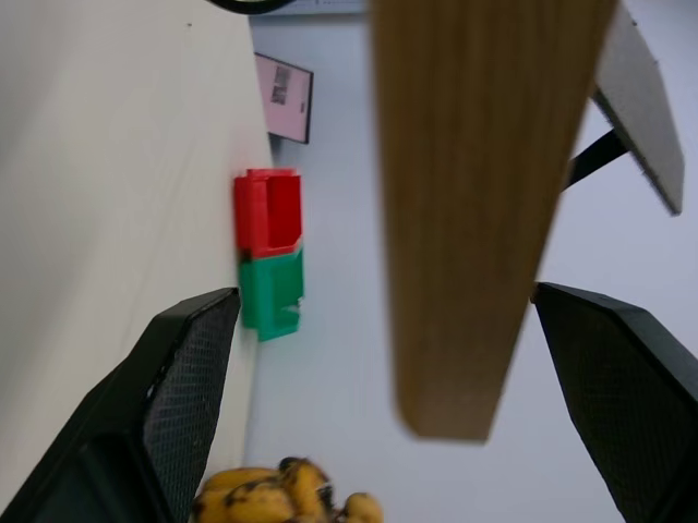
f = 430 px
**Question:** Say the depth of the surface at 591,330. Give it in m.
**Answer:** 0.080 meters

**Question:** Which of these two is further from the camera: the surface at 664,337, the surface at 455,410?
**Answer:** The surface at 455,410

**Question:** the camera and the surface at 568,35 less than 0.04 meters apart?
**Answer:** No

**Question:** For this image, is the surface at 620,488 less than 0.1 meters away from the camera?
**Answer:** Yes

